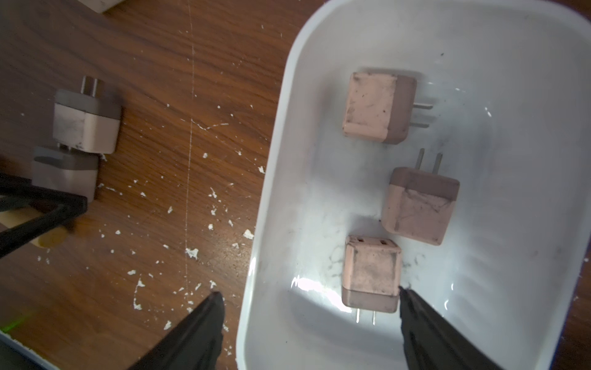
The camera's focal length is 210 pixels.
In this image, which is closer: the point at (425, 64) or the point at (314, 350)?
the point at (425, 64)

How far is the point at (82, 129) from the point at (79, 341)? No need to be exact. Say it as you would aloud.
eight inches

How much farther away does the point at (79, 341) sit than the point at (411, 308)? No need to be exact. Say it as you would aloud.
six inches

